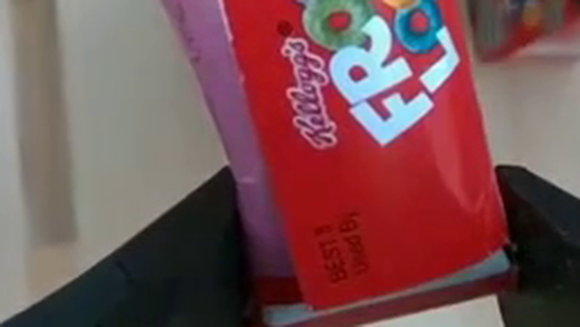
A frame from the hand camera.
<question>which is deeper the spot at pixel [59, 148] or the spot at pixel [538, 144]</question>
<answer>the spot at pixel [59, 148]</answer>
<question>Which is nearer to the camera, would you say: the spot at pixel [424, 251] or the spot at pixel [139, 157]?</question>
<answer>the spot at pixel [424, 251]</answer>
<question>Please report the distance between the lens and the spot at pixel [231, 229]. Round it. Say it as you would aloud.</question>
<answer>nine centimetres</answer>
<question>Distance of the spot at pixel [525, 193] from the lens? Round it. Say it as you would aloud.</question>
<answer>nine centimetres</answer>
